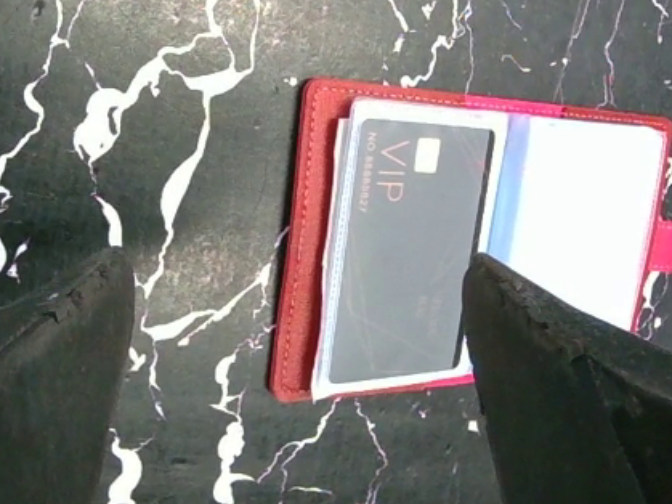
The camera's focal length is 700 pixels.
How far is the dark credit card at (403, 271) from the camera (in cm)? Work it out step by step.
Physical span ≈ 8.4 cm
Opposite edges: (390, 377), (422, 123)
Apparent span = sqrt((422 - 390)^2 + (377 - 123)^2) = 256 px
Depth = focal length * physical span / apparent span = 700 * 8.4 / 256 = 23.0 cm
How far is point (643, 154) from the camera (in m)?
0.260
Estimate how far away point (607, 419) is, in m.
0.079
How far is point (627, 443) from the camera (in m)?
0.074
